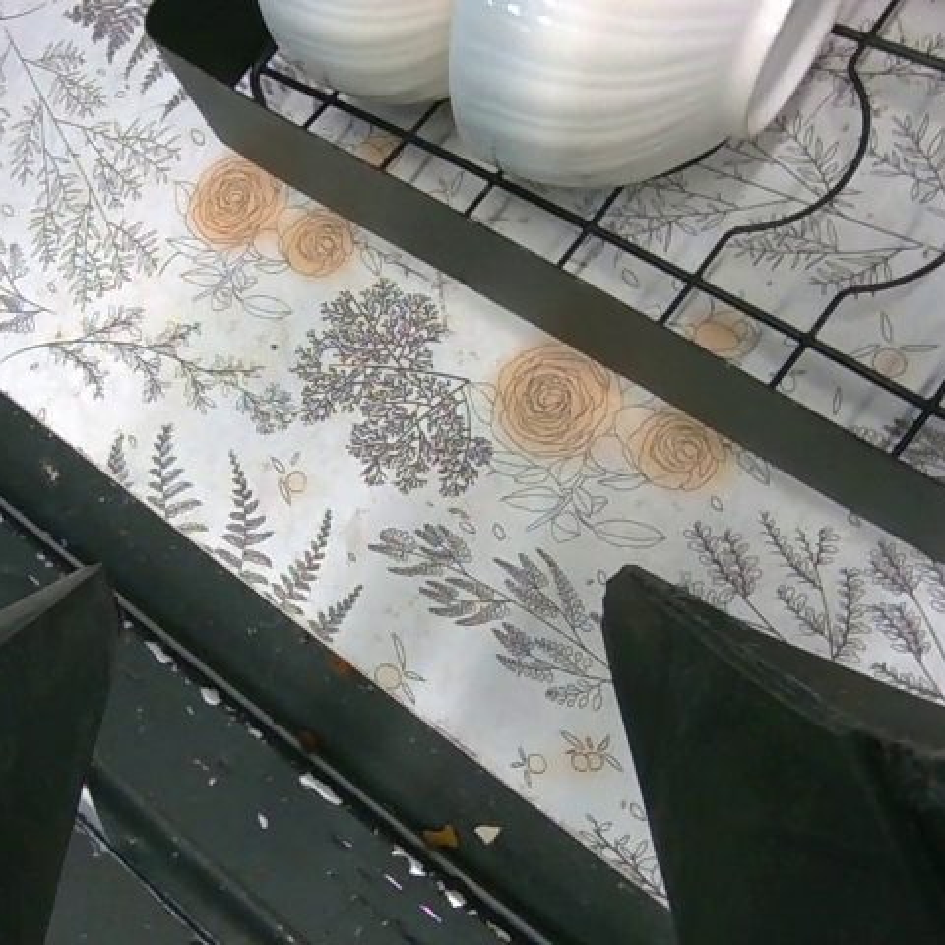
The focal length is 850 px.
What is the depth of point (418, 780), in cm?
26.3
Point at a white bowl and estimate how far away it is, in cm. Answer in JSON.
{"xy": [607, 87], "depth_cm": 19.7}
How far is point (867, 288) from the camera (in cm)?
25.6
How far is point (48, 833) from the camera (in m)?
0.118
